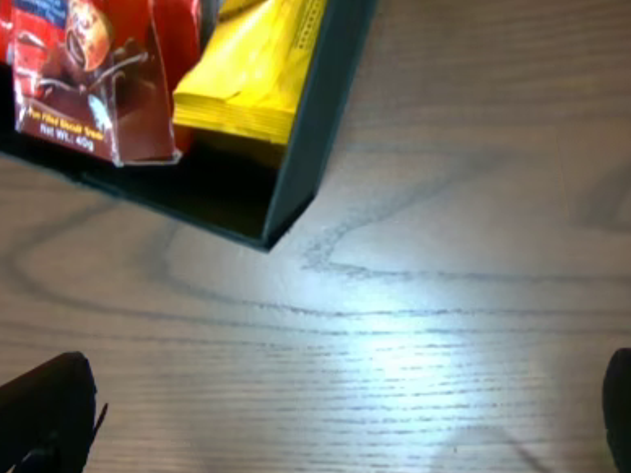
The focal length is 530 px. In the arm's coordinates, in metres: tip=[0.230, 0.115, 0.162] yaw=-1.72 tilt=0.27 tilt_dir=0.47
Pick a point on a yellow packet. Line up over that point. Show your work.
Yellow packet: pixel (239, 93)
Spot straight below the gripper: (398, 196)
Gap right in the image: about -0.054 m
Gap up in the image: about 0.052 m
Image right, in the arm's axes = (cos(yaw), sin(yaw)) = (cos(-1.72), sin(-1.72)) = (-0.149, -0.989)
Image up, in the arm's axes = (-sin(yaw), cos(yaw)) = (0.989, -0.149)
Move = gap right * image right + gap up * image up = -0.054 * (-0.149, -0.989) + 0.052 * (0.989, -0.149) = (0.059, 0.046) m
Goal = tip + move = (0.230, 0.115) + (0.059, 0.046) = (0.289, 0.161) m
Length of the move = sqrt(0.059^2 + 0.046^2) = 0.075 m
Already lined up (within 0.02 m)? 0.075 >= 0.02, so no
